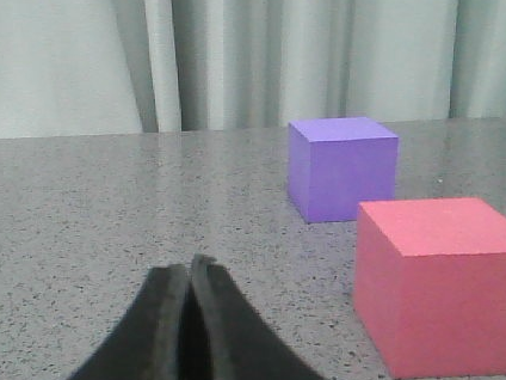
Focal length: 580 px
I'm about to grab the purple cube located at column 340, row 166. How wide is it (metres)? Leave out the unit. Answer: 0.078
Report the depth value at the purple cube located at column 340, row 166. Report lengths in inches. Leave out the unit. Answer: 15.6
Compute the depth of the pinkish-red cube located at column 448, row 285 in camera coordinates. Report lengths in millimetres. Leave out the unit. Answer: 237
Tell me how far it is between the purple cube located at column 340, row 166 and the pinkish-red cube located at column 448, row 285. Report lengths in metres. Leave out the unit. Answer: 0.166
